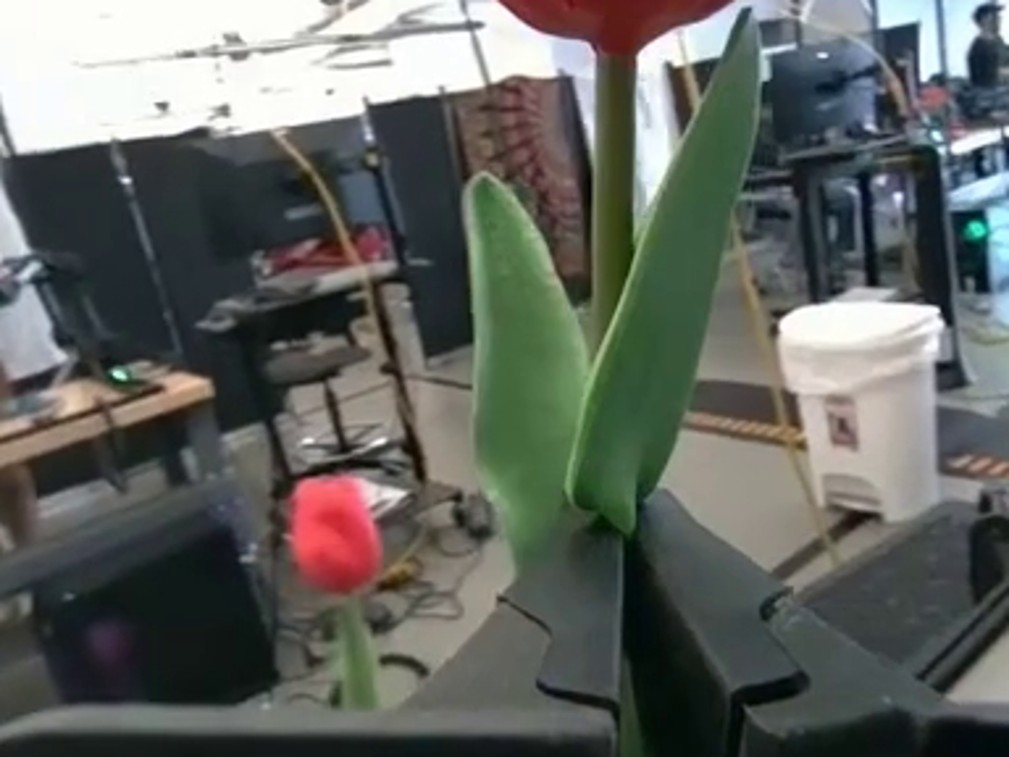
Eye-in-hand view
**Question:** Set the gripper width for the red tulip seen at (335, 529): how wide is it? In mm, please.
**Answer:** 33 millimeters

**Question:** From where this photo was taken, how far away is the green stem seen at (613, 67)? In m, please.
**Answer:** 0.105 meters

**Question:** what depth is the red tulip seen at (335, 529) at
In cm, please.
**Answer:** 33.4 centimeters

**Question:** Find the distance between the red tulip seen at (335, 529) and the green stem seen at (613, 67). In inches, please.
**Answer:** 10.4 inches

